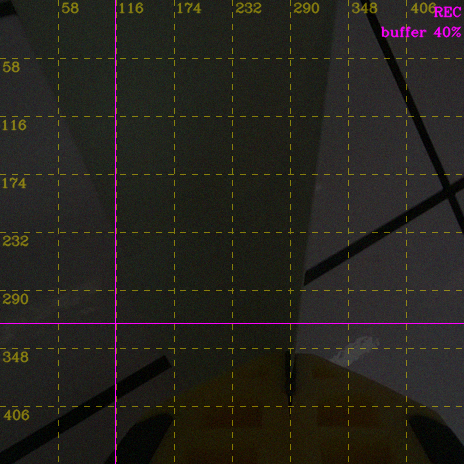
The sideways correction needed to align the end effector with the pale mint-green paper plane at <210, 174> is 2.4 cm to the left.
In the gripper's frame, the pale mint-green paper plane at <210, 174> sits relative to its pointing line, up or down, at 3.8 cm up.
